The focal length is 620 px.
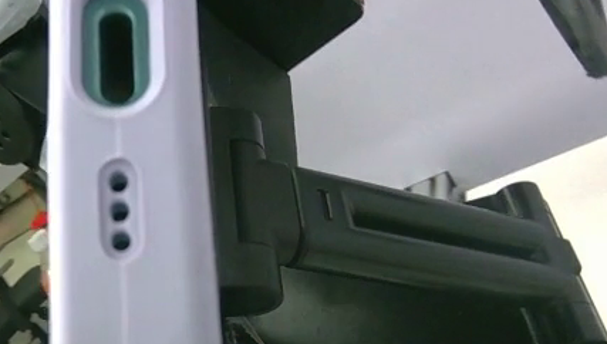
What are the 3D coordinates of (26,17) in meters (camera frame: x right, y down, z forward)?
(-0.179, -0.101, 0.382)

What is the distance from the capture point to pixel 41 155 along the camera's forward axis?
40.5 cm

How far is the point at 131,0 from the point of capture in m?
0.076

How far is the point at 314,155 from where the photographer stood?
75.6 centimetres

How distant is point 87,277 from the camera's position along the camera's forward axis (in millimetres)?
63

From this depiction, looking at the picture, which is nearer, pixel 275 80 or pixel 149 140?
pixel 149 140

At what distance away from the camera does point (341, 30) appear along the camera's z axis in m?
0.239

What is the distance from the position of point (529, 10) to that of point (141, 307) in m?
0.639

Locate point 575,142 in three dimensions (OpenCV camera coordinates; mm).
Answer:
(270, -27, 695)

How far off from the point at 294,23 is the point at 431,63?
0.466 metres

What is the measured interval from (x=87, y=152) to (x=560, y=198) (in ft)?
1.886

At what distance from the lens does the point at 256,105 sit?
0.216 m

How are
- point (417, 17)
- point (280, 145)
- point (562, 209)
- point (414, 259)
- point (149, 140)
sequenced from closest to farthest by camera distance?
1. point (149, 140)
2. point (414, 259)
3. point (280, 145)
4. point (562, 209)
5. point (417, 17)

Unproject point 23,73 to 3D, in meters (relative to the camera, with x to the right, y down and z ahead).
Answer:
(-0.182, -0.066, 0.384)

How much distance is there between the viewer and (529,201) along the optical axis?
0.658 feet

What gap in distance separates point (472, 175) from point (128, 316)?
0.700 metres

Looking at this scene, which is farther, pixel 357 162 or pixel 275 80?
pixel 357 162

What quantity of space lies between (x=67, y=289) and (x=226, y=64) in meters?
0.161

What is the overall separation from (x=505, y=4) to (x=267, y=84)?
46.8cm

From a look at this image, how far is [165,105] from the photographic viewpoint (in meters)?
0.072

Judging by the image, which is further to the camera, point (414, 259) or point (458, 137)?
point (458, 137)

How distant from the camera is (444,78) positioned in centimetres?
68.5

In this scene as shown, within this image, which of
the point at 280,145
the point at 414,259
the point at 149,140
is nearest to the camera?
the point at 149,140
